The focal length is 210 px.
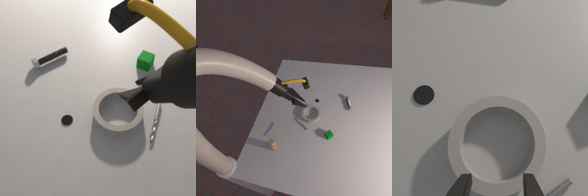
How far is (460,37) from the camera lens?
274 millimetres

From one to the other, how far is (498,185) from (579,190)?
9.2 cm

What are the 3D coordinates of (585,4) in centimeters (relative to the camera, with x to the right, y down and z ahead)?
(13.5, -13.3, 28.4)

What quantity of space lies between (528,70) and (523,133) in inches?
3.06

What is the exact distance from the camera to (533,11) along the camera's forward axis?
282 mm

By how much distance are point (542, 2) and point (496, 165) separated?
0.734 feet

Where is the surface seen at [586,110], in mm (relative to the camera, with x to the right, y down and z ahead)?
(116, 15, 244)

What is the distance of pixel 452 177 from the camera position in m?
0.231

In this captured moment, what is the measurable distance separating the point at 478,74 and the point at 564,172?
5.94 inches

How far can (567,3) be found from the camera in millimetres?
285

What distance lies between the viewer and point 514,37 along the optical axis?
0.273 meters

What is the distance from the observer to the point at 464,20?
28.1 centimetres

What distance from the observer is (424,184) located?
0.230 m

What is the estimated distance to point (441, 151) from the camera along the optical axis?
238 mm

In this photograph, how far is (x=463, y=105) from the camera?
25.1 cm

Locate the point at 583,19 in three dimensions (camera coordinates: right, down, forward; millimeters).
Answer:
(129, -109, 278)
